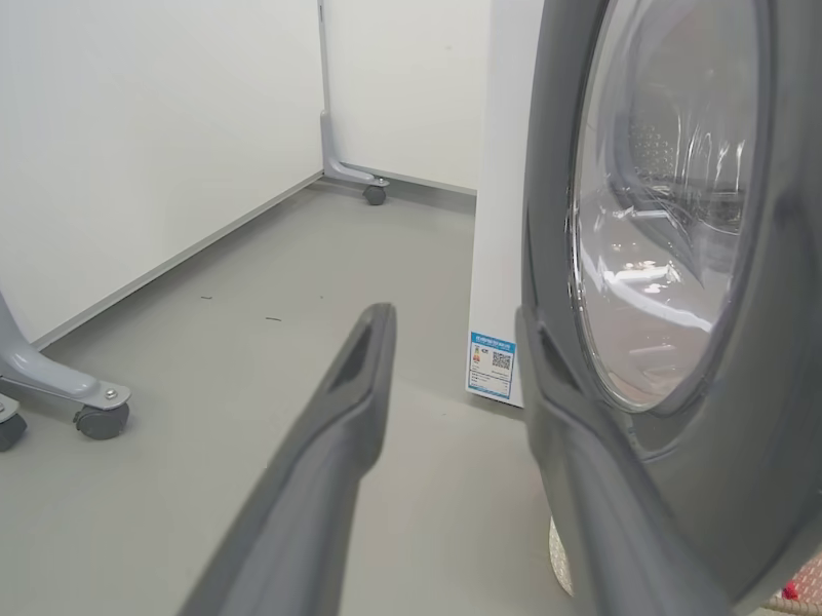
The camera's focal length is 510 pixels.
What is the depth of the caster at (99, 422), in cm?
54.0
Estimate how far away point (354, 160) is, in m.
1.30
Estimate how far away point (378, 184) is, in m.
1.24
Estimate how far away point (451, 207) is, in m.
1.21
